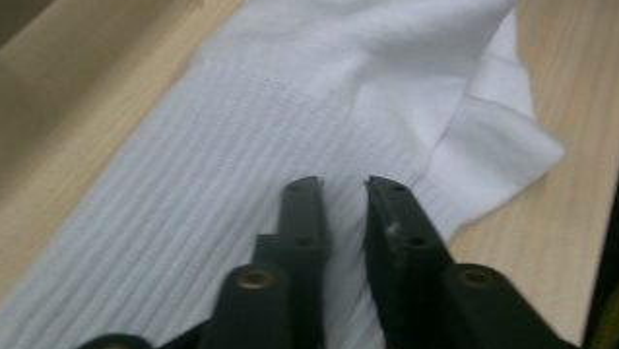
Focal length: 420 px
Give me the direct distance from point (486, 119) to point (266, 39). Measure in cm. Around 6.2 cm.
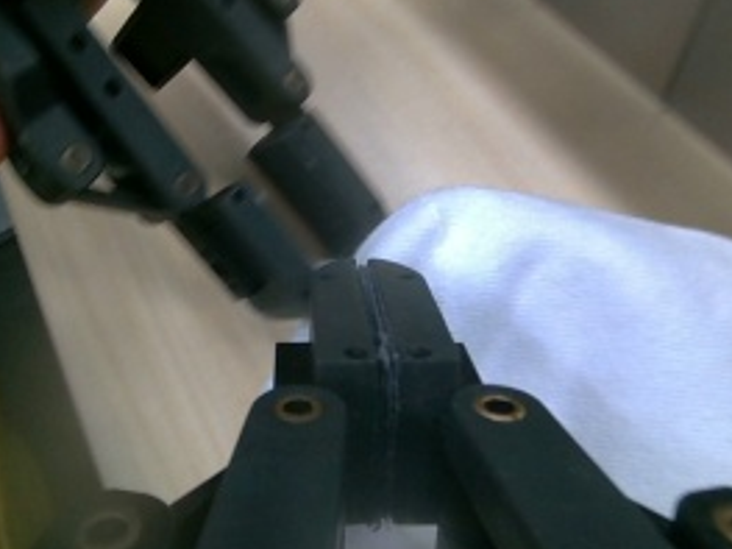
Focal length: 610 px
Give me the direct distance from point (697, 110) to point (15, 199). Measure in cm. Around 21.3 cm.
